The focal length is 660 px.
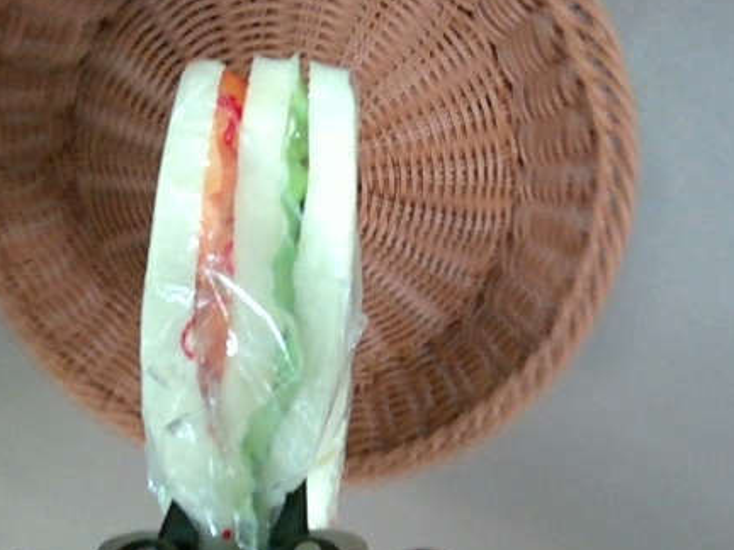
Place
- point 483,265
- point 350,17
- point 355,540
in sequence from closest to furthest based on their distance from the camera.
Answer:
1. point 355,540
2. point 350,17
3. point 483,265

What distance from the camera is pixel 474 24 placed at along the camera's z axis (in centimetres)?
28.4

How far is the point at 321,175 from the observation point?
161mm

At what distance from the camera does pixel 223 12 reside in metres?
0.286

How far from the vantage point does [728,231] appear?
32.4 centimetres

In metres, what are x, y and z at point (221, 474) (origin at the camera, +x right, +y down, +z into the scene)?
(-0.030, 0.041, 0.134)

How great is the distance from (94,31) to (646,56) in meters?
0.247

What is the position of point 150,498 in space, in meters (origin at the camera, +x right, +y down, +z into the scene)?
(-0.138, 0.142, 0.409)

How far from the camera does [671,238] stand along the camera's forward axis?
0.326 meters

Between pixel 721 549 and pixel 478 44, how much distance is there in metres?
0.318

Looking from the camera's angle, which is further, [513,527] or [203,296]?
[513,527]

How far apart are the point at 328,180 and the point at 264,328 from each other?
41mm

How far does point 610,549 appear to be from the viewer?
0.395 meters

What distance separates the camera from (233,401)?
0.136m

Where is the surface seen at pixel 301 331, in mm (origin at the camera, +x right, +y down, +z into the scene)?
(-15, 13, 145)

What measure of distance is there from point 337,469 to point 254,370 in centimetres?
3.0

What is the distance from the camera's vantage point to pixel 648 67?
0.300 meters

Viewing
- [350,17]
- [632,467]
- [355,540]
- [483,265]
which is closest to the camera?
[355,540]

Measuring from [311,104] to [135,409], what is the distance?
0.216 metres

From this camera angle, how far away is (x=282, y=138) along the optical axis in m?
0.165

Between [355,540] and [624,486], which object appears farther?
[624,486]

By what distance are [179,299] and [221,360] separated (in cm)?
1.7
